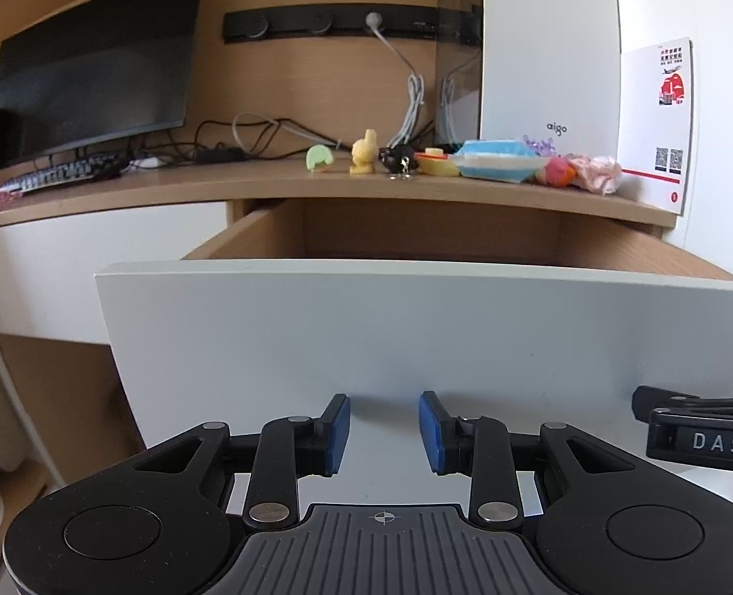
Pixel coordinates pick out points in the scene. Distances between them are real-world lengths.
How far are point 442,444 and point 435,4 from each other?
932mm

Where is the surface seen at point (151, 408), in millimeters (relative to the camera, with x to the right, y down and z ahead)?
(-103, 51, 161)

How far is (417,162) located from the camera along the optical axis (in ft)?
1.227

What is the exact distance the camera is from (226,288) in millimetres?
137

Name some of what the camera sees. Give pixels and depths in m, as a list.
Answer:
- red-and-white card (656, 120): 0.341 m
- green toy (319, 158): 0.363 m
- pink-orange ball (556, 173): 0.370 m
- pink cloth (597, 173): 0.370 m
- white box marked aigo (546, 68): 0.405 m
- dark monitor (92, 94): 0.631 m

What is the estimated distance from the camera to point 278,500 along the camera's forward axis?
0.215ft

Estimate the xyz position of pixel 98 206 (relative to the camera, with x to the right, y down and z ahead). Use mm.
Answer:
(-279, -98, 332)

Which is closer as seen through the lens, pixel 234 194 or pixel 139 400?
pixel 139 400

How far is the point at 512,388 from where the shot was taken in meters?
0.148

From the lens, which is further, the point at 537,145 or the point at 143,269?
the point at 537,145

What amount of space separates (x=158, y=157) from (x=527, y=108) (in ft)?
2.491

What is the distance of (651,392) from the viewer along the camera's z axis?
0.142 meters

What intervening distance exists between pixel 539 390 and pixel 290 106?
0.831 m

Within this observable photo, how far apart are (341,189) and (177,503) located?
30.5 cm

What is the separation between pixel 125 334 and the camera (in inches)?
5.83

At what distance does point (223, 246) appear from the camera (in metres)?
0.242

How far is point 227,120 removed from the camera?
0.795 m

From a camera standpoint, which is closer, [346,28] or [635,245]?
[635,245]
